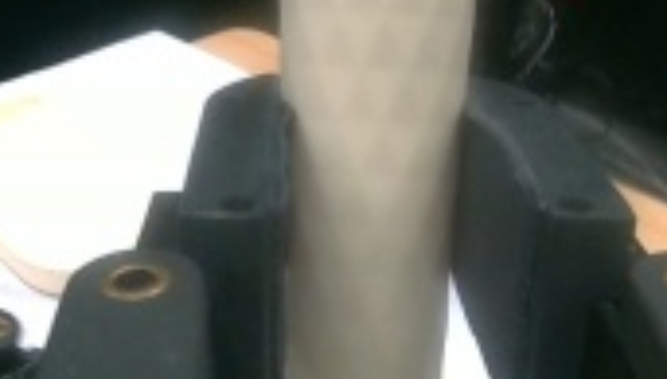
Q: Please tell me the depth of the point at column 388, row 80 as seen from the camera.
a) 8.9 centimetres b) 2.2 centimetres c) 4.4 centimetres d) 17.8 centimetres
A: a
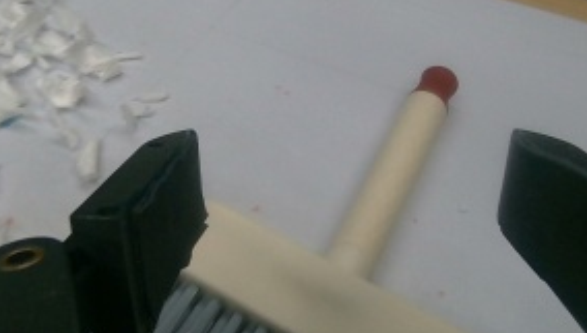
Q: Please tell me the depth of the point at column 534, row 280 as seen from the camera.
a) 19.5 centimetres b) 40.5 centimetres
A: a
